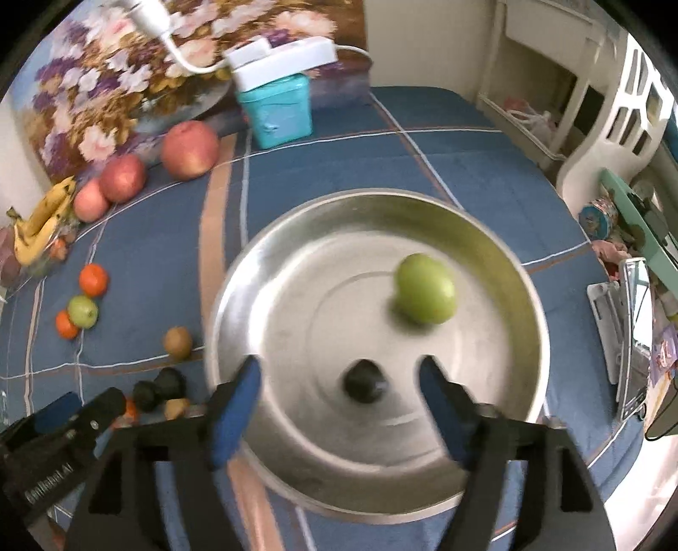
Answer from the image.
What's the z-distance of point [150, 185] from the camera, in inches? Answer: ~11.1 in
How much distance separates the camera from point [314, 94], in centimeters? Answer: ~29.5 cm
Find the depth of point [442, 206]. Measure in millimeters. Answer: ~190 mm
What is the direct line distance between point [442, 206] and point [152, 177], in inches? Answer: ~15.2 in
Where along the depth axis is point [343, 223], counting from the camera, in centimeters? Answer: ~20.5 cm
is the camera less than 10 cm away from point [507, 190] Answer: No
